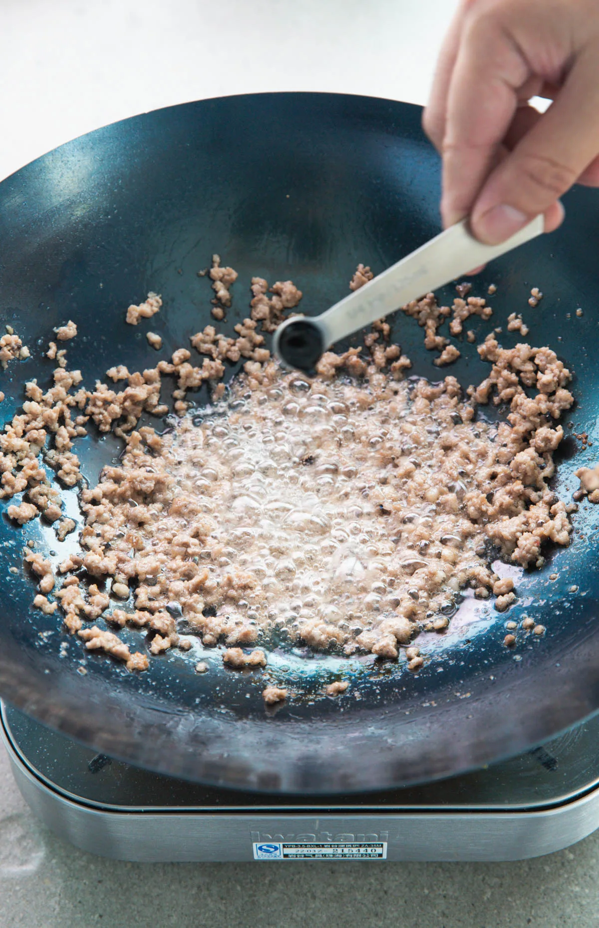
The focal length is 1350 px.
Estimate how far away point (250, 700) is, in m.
0.578
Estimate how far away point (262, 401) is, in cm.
72.2
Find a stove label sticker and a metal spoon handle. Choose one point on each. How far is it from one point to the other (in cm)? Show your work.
Stove label sticker: at (319, 851), depth ≈ 56.8 cm
Metal spoon handle: at (403, 284), depth ≈ 51.6 cm
Gap across the image ≈ 23.4 cm
Depth gap = 56.8 − 51.6 = 5.2 cm
Total distance = √(gap across the image² + depth gap²) = √(23.4² + 5.2²) = 24.0 cm
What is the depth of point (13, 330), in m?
0.668
